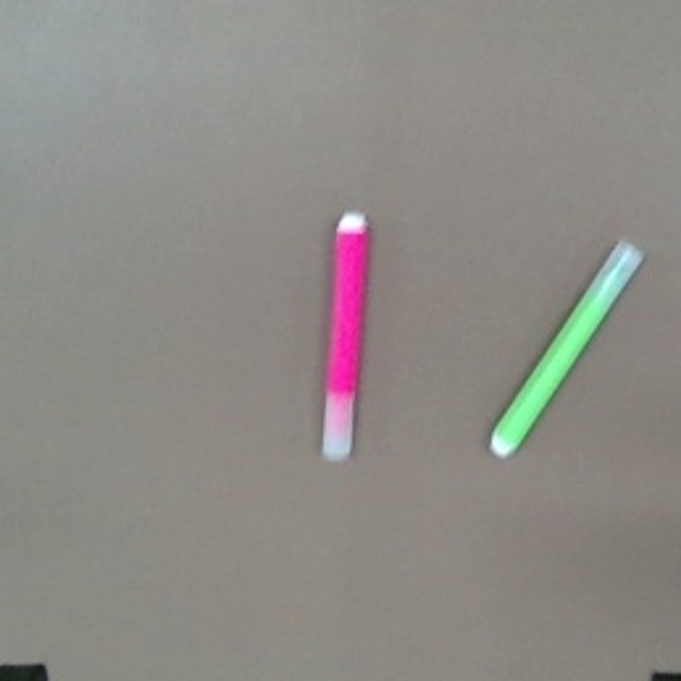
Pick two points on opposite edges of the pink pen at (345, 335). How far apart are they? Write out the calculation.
True size ≈ 13.6 cm
Edges: (338, 459), (353, 212)
Size in pixels = sqrt((353 - 338)^2 + (459 - 212)^2) = 247 px
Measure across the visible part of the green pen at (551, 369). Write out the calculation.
True size ≈ 13.3 cm
Edges: (496, 452), (632, 249)
Size in pixels = sqrt((632 - 496)^2 + (452 - 249)^2) = 244 px
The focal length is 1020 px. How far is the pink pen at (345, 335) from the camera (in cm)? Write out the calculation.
Depth = focal length * true size / size in pixels = 1020 * 13.6 / 247 = 56.2 cm
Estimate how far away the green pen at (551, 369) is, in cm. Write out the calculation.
Depth = focal length * true size / size in pixels = 1020 * 13.3 / 244 = 55.6 cm
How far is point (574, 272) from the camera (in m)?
0.554
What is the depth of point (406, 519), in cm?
57.9
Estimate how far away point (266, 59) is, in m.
0.539
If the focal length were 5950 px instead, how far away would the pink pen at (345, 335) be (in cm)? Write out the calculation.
Depth = focal length * true size / size in pixels = 5950 * 13.6 / 247 = 327.6 cm
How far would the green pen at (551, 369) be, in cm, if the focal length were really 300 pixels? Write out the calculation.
Depth = focal length * true size / size in pixels = 300 * 13.3 / 244 = 16.4 cm
